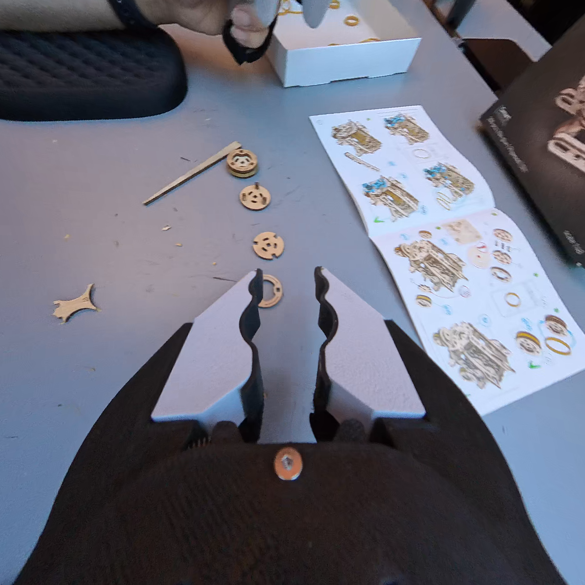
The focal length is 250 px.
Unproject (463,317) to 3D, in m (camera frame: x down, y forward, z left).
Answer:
(0.020, 0.194, -0.135)

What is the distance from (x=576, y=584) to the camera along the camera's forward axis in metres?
0.141

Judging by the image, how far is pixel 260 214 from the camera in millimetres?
209

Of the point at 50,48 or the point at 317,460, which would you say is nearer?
the point at 317,460

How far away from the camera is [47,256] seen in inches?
6.85

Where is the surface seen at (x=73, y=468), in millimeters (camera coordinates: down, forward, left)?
(38, 54, 48)

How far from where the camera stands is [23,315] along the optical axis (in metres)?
0.158

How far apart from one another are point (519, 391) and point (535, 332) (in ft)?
0.177

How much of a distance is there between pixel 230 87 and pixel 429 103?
23.2 cm

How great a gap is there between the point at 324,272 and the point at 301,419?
0.315 feet

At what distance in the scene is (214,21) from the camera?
223mm

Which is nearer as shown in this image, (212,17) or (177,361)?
(177,361)

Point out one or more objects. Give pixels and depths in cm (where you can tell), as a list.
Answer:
- thick wheel (242, 163): 22.0 cm
- star-shaped offcut (74, 305): 16.2 cm
- grey table (158, 332): 16.5 cm
- wooden stick (193, 172): 21.2 cm
- notched disc (268, 246): 19.9 cm
- thin ring (271, 292)

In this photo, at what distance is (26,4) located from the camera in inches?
7.75

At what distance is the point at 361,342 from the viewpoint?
0.085 meters

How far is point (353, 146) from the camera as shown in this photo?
0.251 m

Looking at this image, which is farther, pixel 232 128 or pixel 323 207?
pixel 232 128

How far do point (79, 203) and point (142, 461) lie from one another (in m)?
0.219
